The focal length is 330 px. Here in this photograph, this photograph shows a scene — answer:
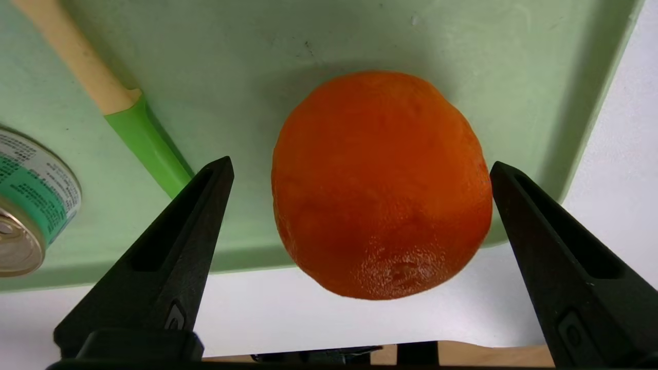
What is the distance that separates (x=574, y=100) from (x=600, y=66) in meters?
0.016

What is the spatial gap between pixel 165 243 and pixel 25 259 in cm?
12.1

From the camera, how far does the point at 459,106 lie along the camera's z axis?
13.9cm

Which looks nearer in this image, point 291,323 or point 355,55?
point 355,55

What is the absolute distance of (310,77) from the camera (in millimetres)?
132

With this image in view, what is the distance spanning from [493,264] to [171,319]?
7.77 inches

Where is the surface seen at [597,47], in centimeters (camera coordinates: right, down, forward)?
(9.8, -5.2, 12.2)

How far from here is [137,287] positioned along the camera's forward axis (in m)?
0.068

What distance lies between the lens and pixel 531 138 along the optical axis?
15.0cm

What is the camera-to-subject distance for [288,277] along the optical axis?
0.221 m

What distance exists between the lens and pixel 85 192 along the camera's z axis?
171 millimetres

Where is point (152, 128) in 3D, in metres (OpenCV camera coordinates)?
(-0.073, -0.024, 0.135)

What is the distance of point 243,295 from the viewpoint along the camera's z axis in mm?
236

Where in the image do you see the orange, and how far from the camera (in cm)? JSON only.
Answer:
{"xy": [380, 185], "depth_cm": 9.0}

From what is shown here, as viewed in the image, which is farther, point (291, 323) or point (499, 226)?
point (291, 323)

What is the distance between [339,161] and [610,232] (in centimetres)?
19.0

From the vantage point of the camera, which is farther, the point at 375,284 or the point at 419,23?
the point at 419,23

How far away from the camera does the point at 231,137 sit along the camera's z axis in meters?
0.149
